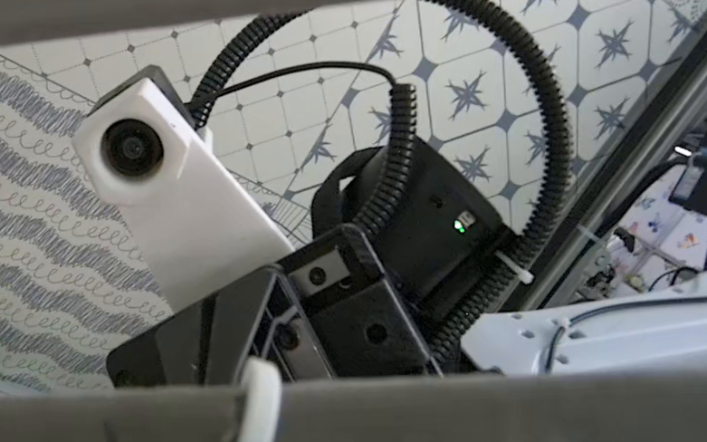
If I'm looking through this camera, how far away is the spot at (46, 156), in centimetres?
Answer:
50.5 centimetres
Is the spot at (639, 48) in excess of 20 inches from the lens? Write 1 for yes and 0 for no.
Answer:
1
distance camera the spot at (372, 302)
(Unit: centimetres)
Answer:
21.9 centimetres
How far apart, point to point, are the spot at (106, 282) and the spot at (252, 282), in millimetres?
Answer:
449 millimetres
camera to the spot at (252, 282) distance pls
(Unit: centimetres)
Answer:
19.9 centimetres
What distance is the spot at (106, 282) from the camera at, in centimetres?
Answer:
59.0 centimetres
